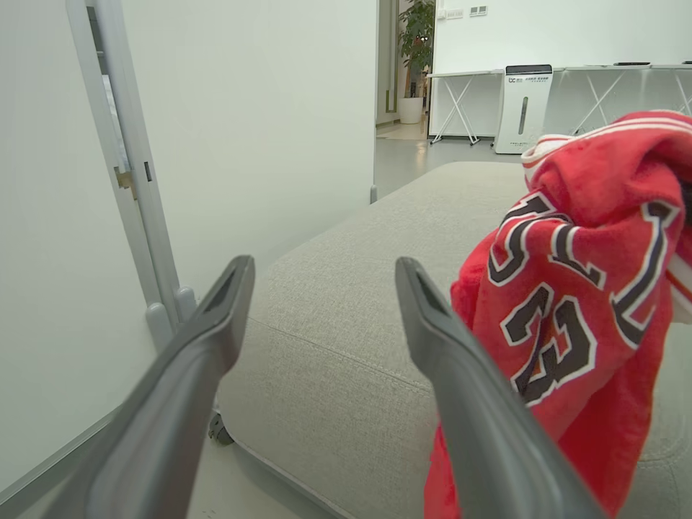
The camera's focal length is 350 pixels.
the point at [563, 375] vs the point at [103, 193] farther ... point at [103, 193]
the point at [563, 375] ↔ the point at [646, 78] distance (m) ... 3.876
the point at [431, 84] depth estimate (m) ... 3.799
